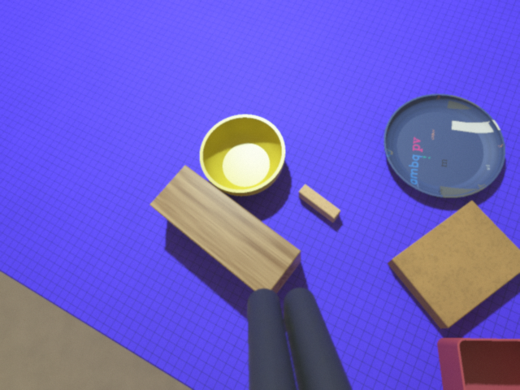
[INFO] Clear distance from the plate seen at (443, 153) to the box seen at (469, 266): 0.8 cm
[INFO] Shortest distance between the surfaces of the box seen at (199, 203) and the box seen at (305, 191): 5.7 cm
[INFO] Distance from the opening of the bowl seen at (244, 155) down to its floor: 3.5 cm
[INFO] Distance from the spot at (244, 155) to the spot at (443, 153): 23.4 cm
